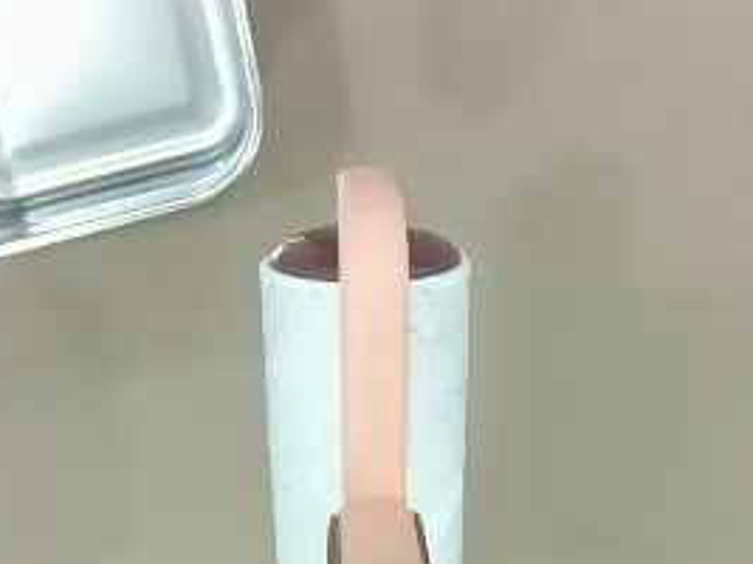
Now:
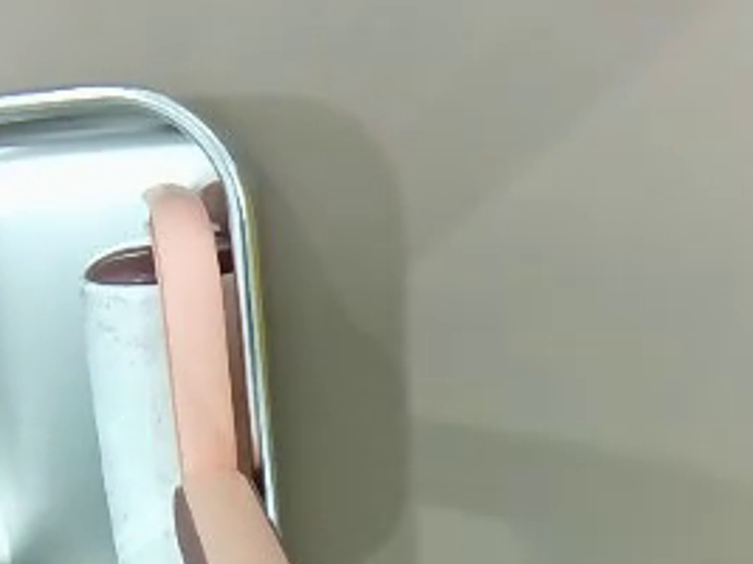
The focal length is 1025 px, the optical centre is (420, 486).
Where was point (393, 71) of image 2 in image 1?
out of view
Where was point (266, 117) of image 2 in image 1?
out of view
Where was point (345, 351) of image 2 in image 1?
out of view
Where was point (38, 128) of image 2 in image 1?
out of view
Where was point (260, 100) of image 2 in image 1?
out of view
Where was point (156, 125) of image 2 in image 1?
out of view
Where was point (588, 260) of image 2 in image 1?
out of view
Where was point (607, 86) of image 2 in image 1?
out of view
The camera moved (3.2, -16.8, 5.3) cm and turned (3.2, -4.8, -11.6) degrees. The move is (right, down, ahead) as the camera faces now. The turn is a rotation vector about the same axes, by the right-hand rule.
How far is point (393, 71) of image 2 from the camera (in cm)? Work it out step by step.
Same point in image 1: out of view, so can't triangulate
Estimated depth ≈ 24.4 cm
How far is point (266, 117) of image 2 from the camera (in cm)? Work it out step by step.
Same point in image 1: out of view, so can't triangulate
Estimated depth ≈ 25.0 cm
